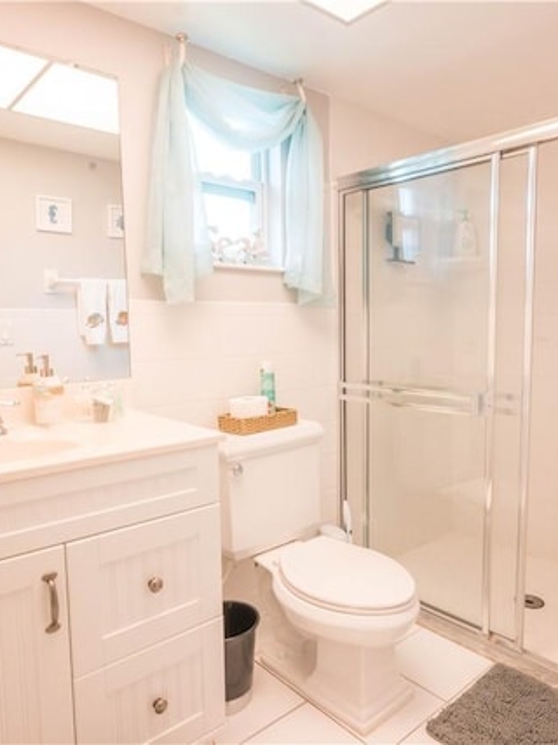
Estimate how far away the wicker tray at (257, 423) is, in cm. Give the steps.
Edge pixels: (218, 426), (298, 416)
True span ≈ 28.5 cm
Span in the image = √((298 − 218)² + (426 − 416)²) = 81 px
Focal length ≈ 540 px
Depth = focal length × true span / span in the image = 540 × 28.5 / 81 = 190.0 cm
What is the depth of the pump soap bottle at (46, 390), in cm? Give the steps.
Edge pixels: (45, 354), (45, 426)
True span ≈ 20.8 cm
Span in the image = 426 − 354 = 72 px
Depth = focal length × true span / span in the image = 540 × 20.8 / 72 = 156.0 cm
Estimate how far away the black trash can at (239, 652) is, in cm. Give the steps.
Edge pixels: (241, 601), (241, 699)
True span ≈ 30.0 cm
Span in the image = 699 − 601 = 98 px
Depth = focal length × true span / span in the image = 540 × 30.0 / 98 = 165.3 cm
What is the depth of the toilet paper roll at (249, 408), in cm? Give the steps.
Edge pixels: (228, 409), (269, 405)
True span ≈ 14.8 cm
Span in the image = √((269 − 228)² + (409 − 405)²) = 41 px
Depth = focal length × true span / span in the image = 540 × 14.8 / 41 = 194.9 cm
